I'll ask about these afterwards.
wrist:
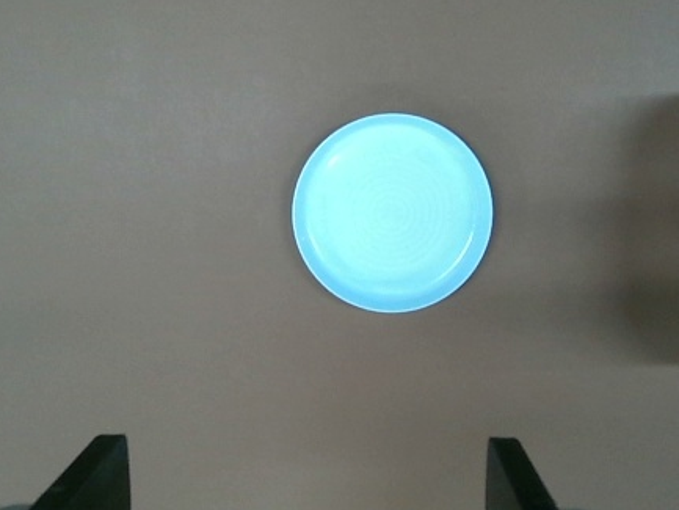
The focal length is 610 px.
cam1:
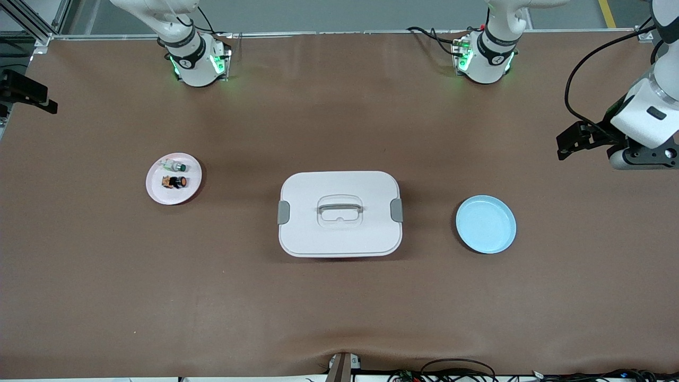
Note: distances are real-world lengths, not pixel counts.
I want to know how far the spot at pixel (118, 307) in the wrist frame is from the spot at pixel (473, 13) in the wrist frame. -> 447 mm
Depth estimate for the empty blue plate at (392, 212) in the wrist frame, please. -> 580 mm
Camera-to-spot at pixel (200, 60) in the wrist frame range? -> 572 mm
